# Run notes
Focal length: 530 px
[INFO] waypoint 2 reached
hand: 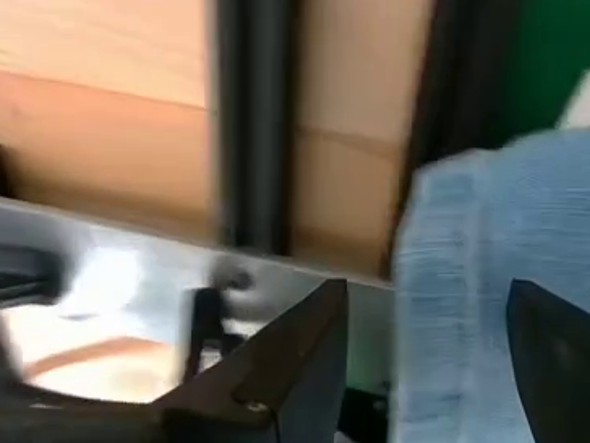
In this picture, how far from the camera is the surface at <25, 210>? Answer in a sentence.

That's 19.8 centimeters.

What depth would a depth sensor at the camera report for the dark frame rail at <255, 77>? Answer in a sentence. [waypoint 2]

That's 15.0 centimeters.

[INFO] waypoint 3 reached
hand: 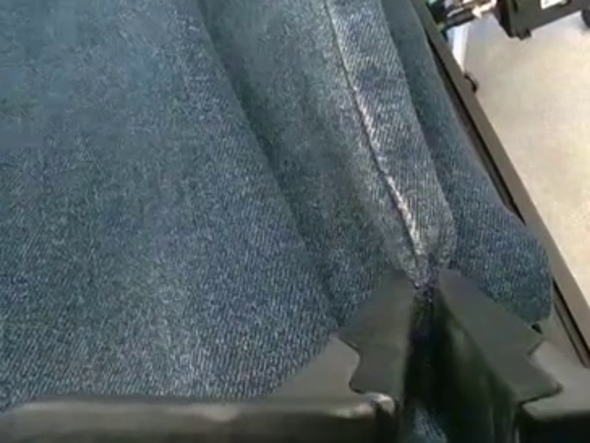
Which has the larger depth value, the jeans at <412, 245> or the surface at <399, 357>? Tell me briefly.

Probably the jeans at <412, 245>.

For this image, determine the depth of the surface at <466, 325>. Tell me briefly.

Maybe 7.9 centimeters.

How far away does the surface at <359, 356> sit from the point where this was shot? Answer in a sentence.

That's 7.1 centimeters.

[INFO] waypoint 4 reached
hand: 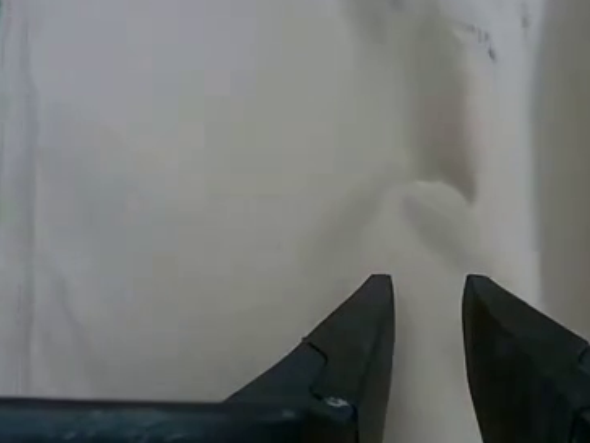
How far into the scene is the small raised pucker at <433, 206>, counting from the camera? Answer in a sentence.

It's about 16.6 centimeters away.

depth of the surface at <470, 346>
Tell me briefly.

9.4 centimeters from the camera.

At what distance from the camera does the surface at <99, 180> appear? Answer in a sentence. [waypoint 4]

Its depth is about 19.1 centimeters.

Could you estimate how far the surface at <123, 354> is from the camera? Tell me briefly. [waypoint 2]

About 26.7 centimeters from the camera.

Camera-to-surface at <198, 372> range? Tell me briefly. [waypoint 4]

Close to 17.5 centimeters.

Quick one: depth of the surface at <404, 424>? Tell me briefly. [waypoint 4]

15.1 centimeters from the camera.

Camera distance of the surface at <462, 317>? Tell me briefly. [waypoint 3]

Close to 8.3 centimeters.

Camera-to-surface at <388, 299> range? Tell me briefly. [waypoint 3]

Approximately 9.1 centimeters.

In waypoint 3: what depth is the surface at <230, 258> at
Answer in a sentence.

Its depth is about 12.5 centimeters.

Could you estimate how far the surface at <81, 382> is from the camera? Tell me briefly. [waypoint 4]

About 18.1 centimeters from the camera.

